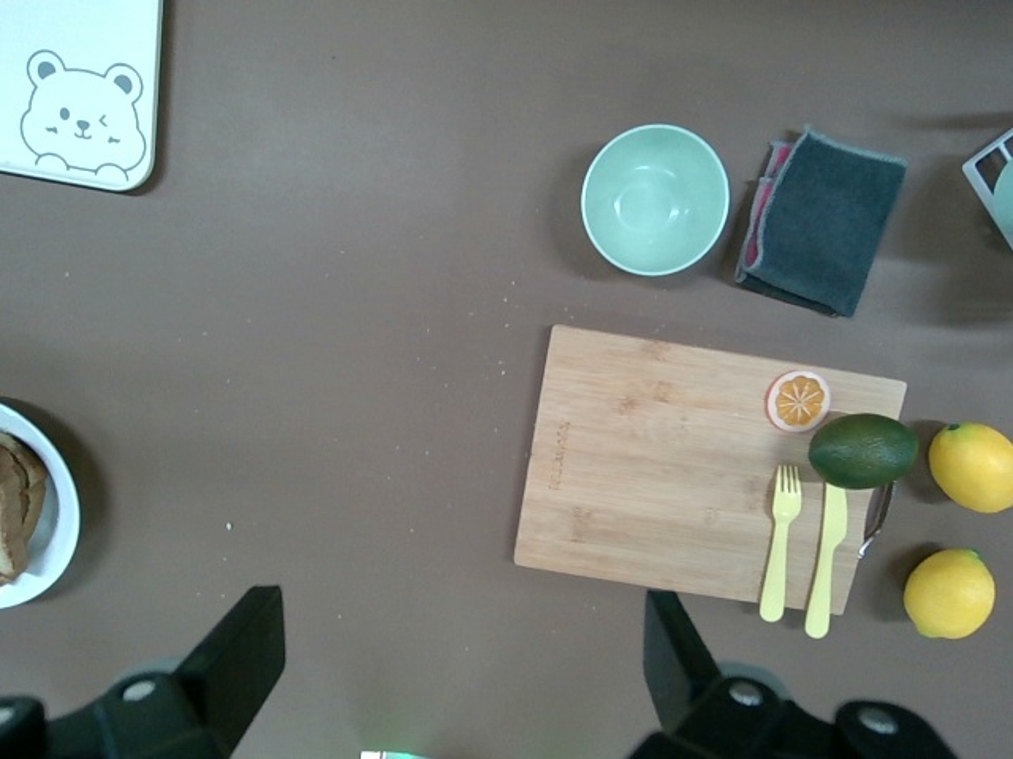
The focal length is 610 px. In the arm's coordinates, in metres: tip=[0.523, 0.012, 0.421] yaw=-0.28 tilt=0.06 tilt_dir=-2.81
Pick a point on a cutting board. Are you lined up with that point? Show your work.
Cutting board: at (659, 449)
Where the gripper would land: (517, 377)
Error right in the image ≈ 0.133 m
Error up in the image ≈ -0.067 m
Image right, in the arm's axes = (cos(yaw), sin(yaw)) = (cos(-0.28), sin(-0.28)) = (0.961, -0.276)
Image up, in the arm's axes = (-sin(yaw), cos(yaw)) = (0.276, 0.961)
Move = error right * image right + error up * image up = 0.133 * (0.961, -0.276) + (-0.067) * (0.276, 0.961) = (0.109, -0.101) m
Target = tip + move = (0.523, 0.012) + (0.109, -0.101) = (0.632, -0.089) m
Distance to move = sqrt(0.109^2 + (-0.101)^2) = 0.149 m
Lined up (within 0.02 m)? 0.149 >= 0.02, so no
